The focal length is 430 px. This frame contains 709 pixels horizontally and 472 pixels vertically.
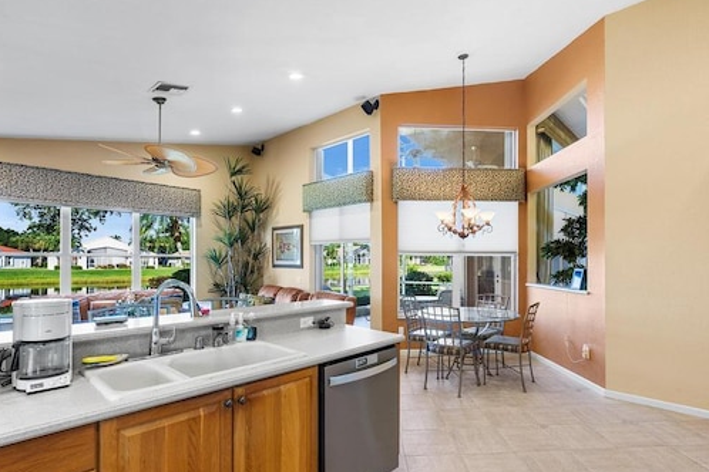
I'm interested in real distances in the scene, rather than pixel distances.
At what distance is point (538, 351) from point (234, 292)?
522cm

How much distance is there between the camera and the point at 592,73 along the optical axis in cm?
429

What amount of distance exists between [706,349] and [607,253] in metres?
1.13

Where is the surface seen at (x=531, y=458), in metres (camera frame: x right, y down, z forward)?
(1.21, 1.52, 2.77)

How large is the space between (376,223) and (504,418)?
309cm

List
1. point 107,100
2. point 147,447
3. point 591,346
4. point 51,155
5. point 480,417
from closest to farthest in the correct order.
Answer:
1. point 147,447
2. point 480,417
3. point 591,346
4. point 107,100
5. point 51,155

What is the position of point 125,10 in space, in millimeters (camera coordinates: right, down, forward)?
(-1774, -1761, 3662)

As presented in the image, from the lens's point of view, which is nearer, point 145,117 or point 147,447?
point 147,447

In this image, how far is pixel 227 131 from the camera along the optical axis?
731cm

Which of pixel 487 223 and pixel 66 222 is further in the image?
pixel 66 222

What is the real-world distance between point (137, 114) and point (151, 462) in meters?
5.69

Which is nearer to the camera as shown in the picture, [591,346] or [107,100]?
[591,346]

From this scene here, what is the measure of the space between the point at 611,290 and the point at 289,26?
3852 millimetres

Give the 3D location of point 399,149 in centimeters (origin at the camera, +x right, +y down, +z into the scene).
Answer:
(63, -116, 589)

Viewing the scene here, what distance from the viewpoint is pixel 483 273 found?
584cm

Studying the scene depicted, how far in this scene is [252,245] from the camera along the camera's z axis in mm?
8057

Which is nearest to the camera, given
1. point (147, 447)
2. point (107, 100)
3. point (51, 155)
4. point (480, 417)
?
point (147, 447)

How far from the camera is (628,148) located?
3.90m

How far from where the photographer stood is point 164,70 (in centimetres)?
480

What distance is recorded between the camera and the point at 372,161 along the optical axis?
19.7 ft

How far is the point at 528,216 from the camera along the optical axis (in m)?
5.65

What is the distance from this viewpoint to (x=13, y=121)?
20.3 feet

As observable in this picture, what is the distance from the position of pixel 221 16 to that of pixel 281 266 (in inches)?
174
